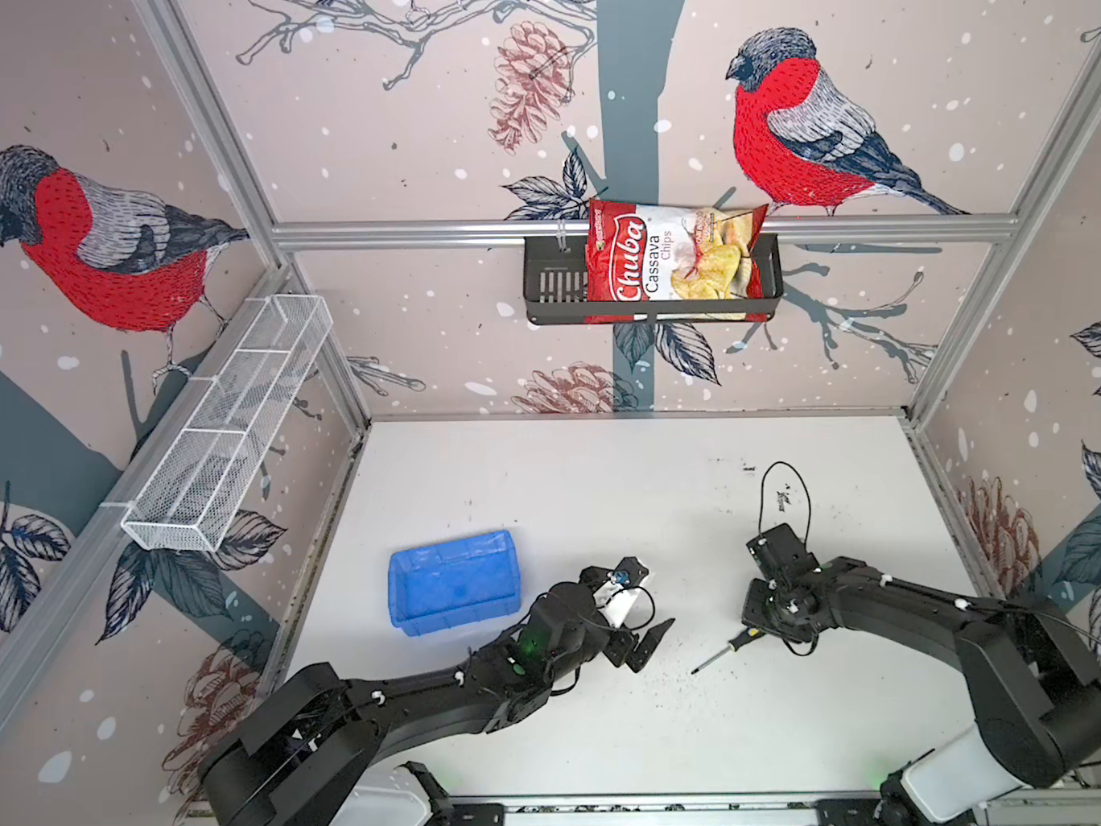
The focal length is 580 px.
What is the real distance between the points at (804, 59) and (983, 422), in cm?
67.9
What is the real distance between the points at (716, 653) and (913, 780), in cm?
31.9
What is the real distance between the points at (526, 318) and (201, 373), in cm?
45.7
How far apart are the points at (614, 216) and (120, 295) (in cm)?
63.4
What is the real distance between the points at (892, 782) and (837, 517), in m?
0.49
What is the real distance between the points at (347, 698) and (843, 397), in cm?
110.0
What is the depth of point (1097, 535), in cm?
81.0
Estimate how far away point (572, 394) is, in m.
1.25
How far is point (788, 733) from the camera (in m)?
0.83
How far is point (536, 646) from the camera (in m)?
0.65
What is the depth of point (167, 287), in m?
0.76
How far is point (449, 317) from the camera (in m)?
1.11
